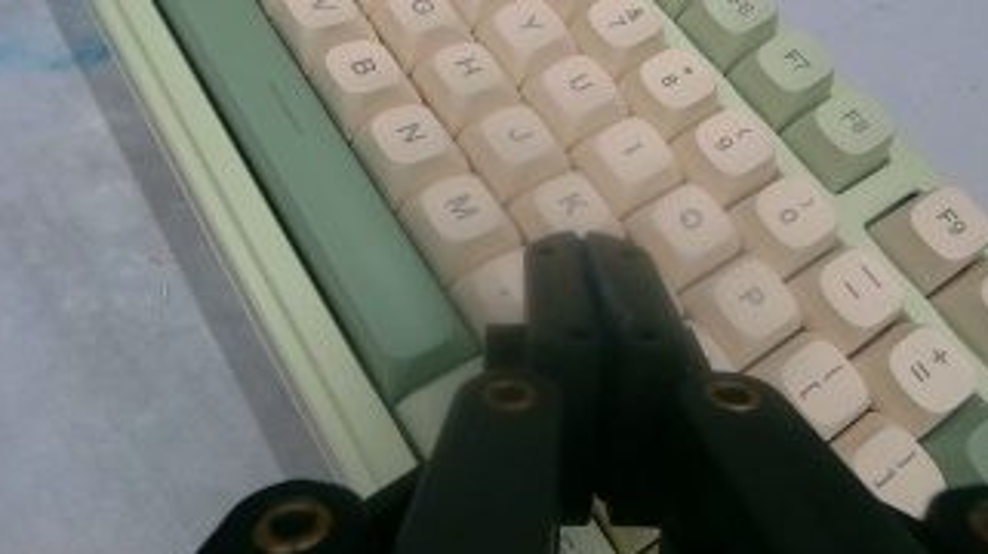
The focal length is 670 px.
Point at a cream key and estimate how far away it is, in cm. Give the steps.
Pixel: (537, 133)
Opposite edges: (489, 114), (535, 183)
Span in pixels = sqrt((535 - 489)^2 + (183 - 114)^2) = 83 px
True span ≈ 1.7 cm
Distance from the camera = focal length * true span / span in pixels = 670 * 1.7 / 83 = 13.7 cm
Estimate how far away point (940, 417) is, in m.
0.12
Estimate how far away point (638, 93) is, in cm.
14.3
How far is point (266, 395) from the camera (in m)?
0.13
